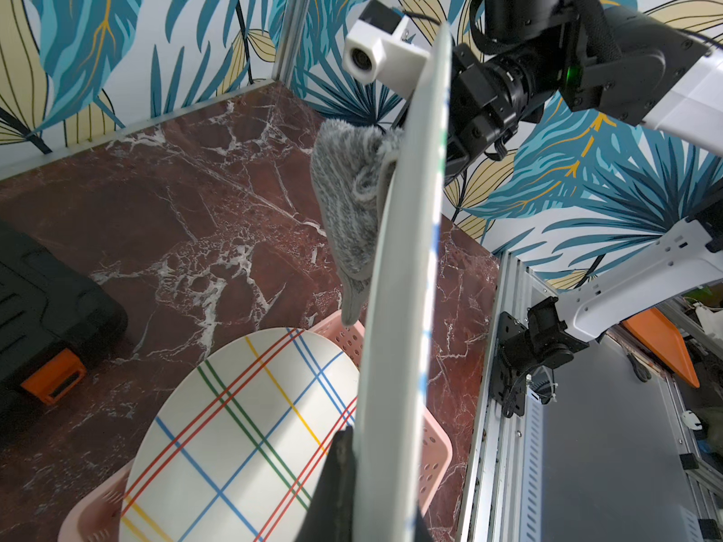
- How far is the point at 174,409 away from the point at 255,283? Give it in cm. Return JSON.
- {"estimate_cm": 21.8}
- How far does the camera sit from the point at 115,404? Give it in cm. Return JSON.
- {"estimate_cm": 31.1}
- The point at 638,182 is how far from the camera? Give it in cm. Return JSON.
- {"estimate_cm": 60.8}
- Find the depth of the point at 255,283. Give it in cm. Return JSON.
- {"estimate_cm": 44.9}
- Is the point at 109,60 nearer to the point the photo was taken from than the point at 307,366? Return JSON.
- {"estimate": false}
